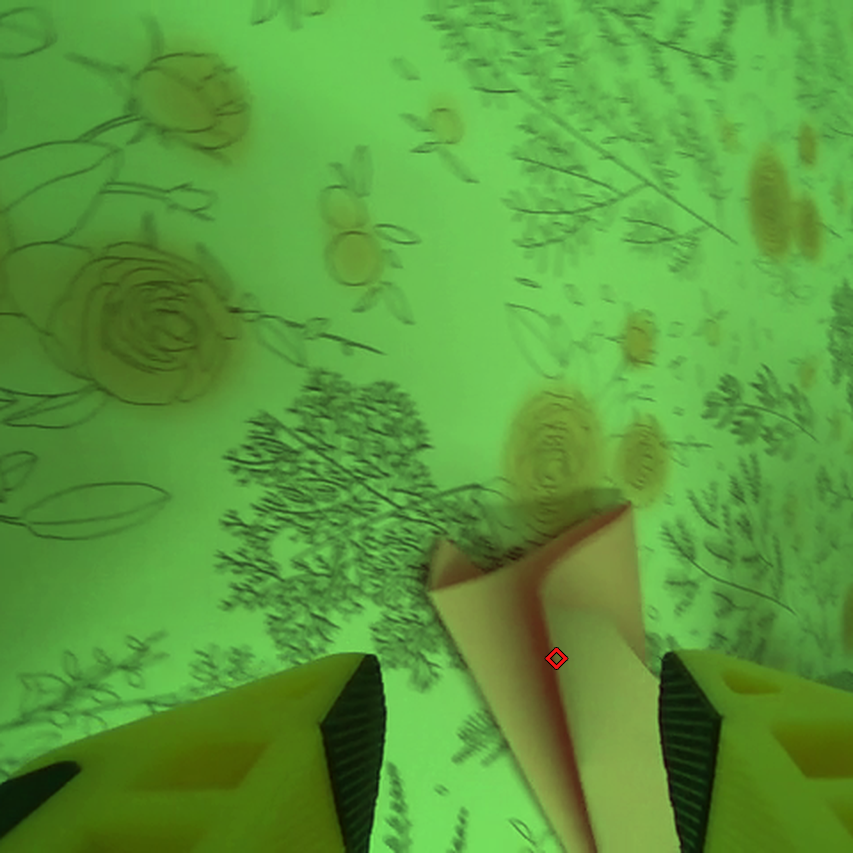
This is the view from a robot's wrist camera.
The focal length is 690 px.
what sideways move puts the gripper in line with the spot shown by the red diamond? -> 0.010 meters right
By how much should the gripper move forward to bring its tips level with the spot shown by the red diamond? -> roughly 0.059 meters
